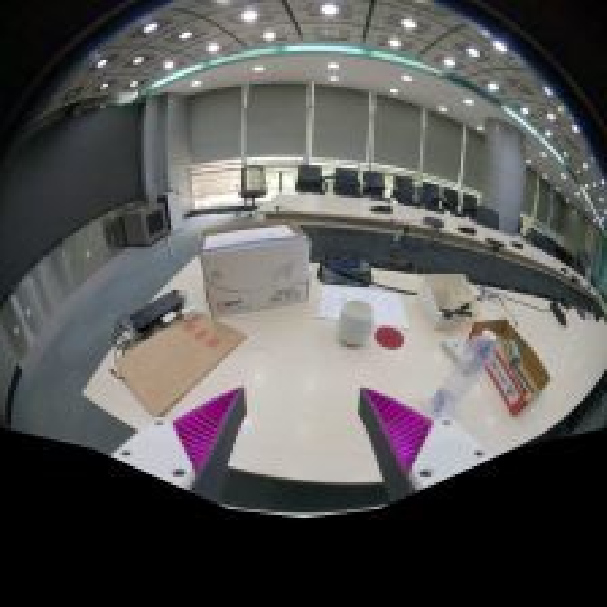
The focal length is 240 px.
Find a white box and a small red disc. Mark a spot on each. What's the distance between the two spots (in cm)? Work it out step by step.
White box: at (256, 266), depth ≈ 65.1 cm
Small red disc: at (391, 340), depth ≈ 65.2 cm
Offset across the image ≈ 44.2 cm
Depth offset = 65.2 - 65.1 = 0.1 cm
Total distance = sqrt(offset across the image^2 + depth offset^2) = sqrt(44.2^2 + 0.1^2) = 44.2 cm
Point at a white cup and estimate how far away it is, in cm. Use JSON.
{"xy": [356, 323], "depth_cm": 58.0}
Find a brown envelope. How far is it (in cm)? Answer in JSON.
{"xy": [180, 359], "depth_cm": 55.3}
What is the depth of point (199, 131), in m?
3.709
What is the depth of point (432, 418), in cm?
43.8
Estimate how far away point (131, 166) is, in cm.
270.0
